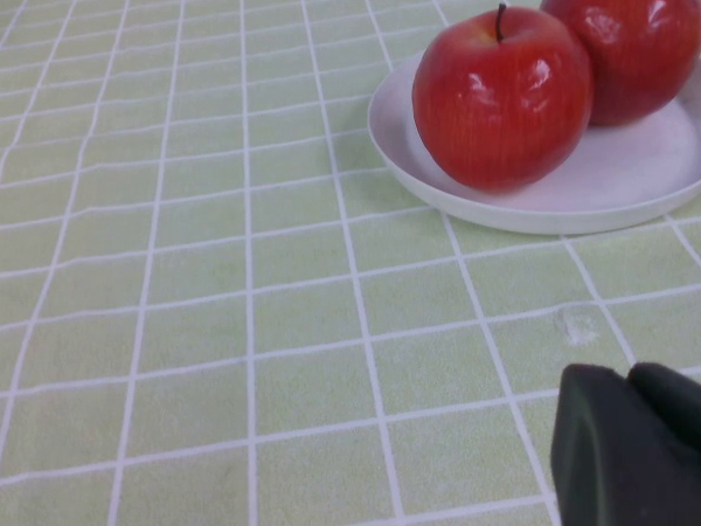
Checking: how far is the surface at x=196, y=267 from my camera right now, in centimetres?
33.8 cm
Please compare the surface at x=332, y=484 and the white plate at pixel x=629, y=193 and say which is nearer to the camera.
the surface at x=332, y=484
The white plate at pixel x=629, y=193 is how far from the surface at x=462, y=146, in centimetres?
8.9 cm
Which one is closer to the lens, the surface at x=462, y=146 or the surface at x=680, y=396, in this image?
the surface at x=680, y=396
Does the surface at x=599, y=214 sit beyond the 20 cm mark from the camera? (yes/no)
yes
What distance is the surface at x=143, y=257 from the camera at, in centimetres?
34.8 cm
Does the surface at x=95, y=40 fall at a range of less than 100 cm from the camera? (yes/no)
yes
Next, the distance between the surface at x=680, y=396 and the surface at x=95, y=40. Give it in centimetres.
54.5 cm
